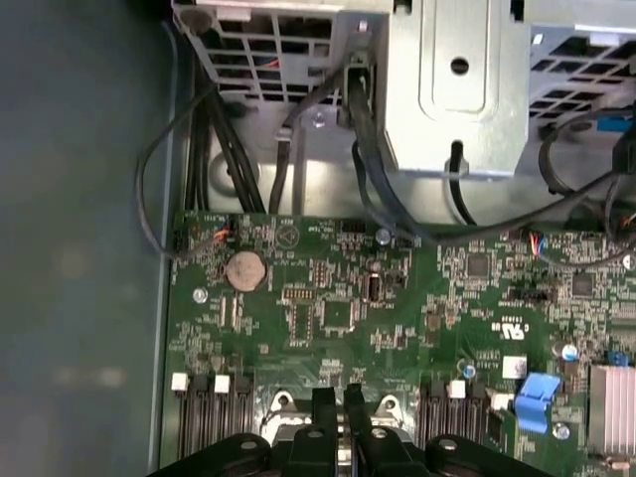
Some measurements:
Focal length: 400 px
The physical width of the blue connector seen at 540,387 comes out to 1.7 centimetres.
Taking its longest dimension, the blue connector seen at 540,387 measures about 3.0 centimetres.
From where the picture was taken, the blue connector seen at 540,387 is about 20.3 centimetres away.
